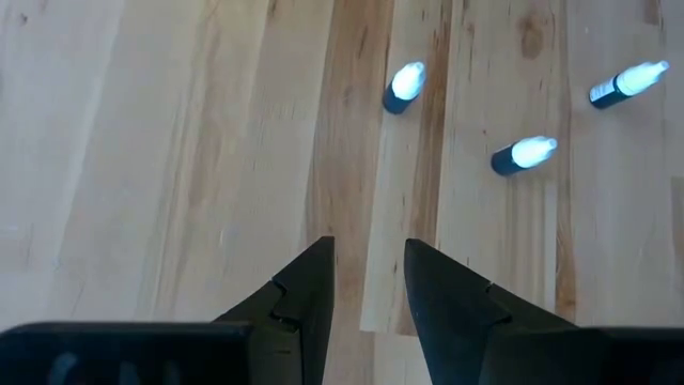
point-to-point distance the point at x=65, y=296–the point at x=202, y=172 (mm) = 103
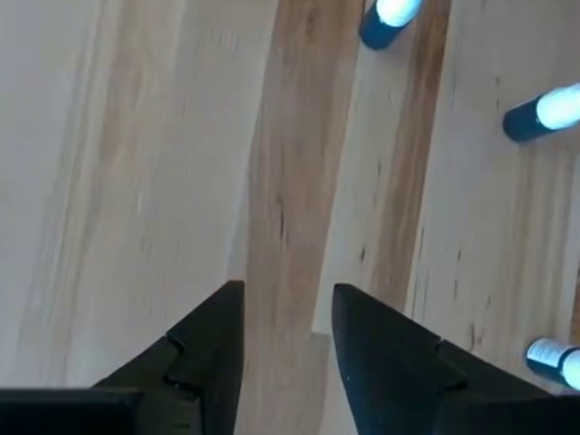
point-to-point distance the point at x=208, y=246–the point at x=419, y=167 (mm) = 113
